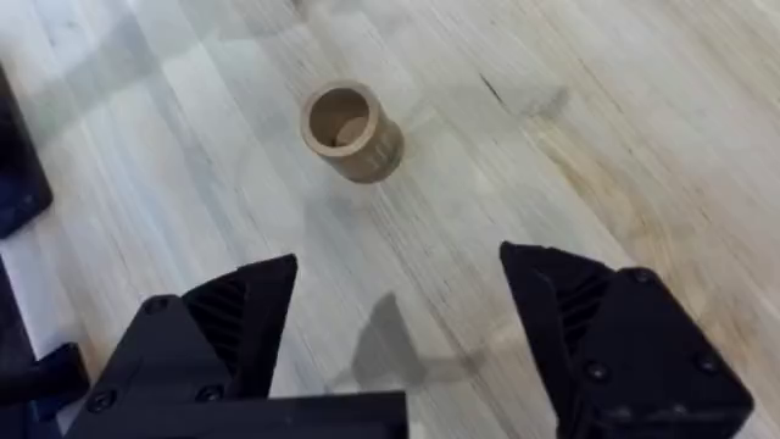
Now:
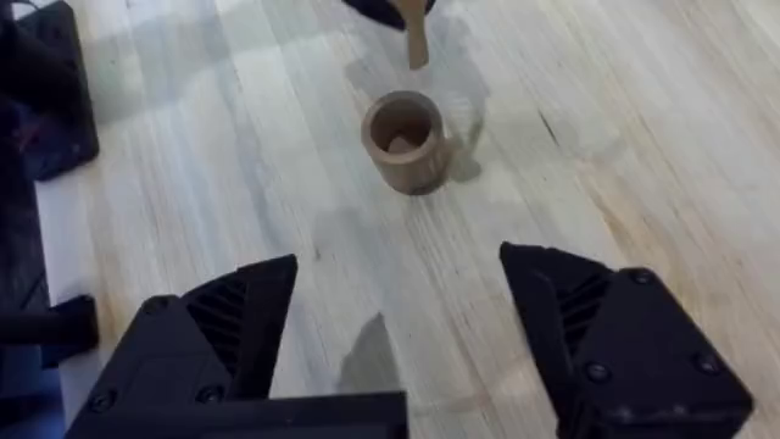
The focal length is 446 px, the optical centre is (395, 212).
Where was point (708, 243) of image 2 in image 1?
[666, 176]
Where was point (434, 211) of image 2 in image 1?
[392, 195]
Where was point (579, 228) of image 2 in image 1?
[537, 185]
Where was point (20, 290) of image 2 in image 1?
[3, 351]
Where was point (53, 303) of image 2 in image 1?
[38, 356]
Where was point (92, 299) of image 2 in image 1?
[75, 346]
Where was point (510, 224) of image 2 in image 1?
[470, 195]
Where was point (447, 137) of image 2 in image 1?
[391, 117]
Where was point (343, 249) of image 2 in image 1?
[310, 250]
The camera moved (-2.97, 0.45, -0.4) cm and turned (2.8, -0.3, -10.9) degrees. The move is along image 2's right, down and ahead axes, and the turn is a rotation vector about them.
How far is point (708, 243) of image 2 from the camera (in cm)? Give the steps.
In image 1: (666, 176)
Lens distortion: small
Corrected for the turn = (666, 176) rotated by (-2.8, 0.3, 10.9) degrees = (669, 250)
Shift in x = 669 - 708 = -39 px
Pixels from centre = 669 - 395 = 274 px
Depth = (focal length * move right - pixels from centre * move ahead) / shift = (446 * (-2.97) - 274 * (-0.4)) / (-39) = (-1324.62 - (-109.6)) / (-39) = -1215.02 / (-39) = 31.2 cm
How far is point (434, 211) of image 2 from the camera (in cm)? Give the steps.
In image 1: (392, 195)
Lens distortion: small
Corrected for the turn = (392, 195) rotated by (-2.8, 0.3, 10.9) degrees = (396, 217)
Shift in x = 396 - 434 = -38 px
Pixels from centre = 396 - 395 = 1 px
Depth = (focal length * move right - pixels from centre * move ahead) / shift = (446 * (-2.97) - 1 * (-0.4)) / (-38) = (-1324.62 - (-0.4)) / (-38) = -1324.22 / (-38) = 34.8 cm
